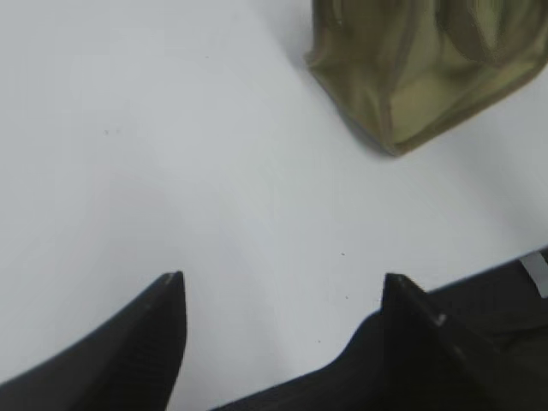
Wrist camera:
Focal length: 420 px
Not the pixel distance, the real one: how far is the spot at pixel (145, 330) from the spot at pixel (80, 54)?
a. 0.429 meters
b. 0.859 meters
a
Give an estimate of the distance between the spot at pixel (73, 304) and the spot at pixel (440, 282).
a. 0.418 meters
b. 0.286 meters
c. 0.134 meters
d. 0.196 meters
b
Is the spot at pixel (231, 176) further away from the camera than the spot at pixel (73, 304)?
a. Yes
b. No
a
